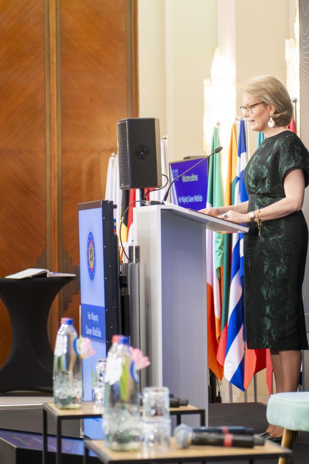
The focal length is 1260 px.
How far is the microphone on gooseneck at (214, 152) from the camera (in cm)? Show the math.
Opposite edges: (162, 200), (221, 147)
Physical span ≈ 35.8 cm
Apparent span = sqrt((221 - 162)^2 + (200 - 147)^2) = 79 px
Depth = focal length * physical span / apparent span = 1260 * 35.8 / 79 = 571.0 cm
